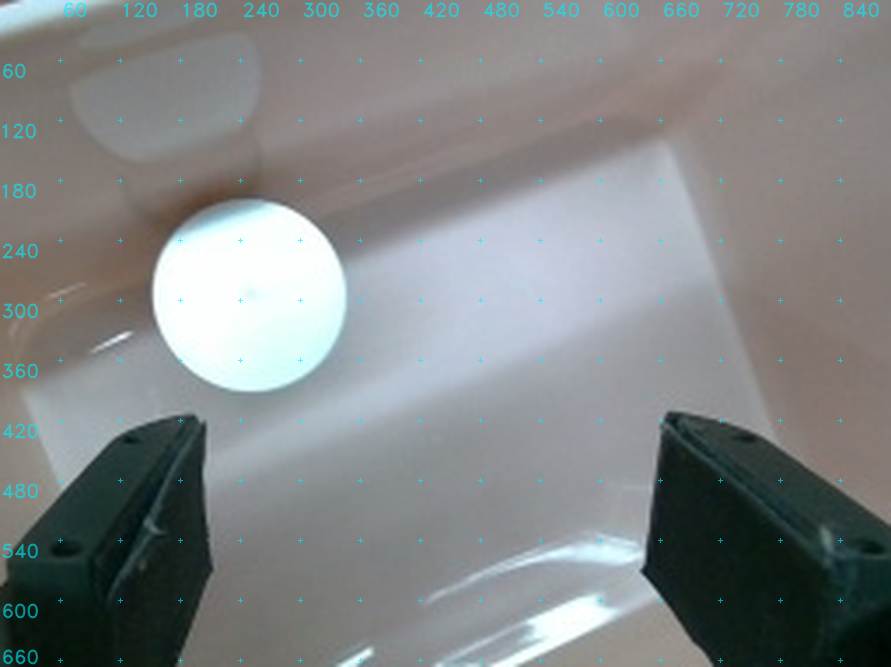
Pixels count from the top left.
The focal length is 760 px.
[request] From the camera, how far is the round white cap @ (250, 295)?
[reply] 15.9 centimetres.
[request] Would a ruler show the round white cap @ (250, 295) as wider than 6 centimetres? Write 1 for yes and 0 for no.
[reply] 0
